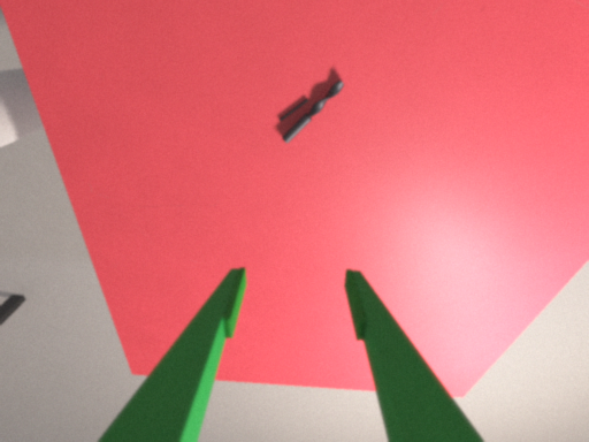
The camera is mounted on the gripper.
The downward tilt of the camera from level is 56°.
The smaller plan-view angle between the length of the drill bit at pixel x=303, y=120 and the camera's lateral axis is 45°.
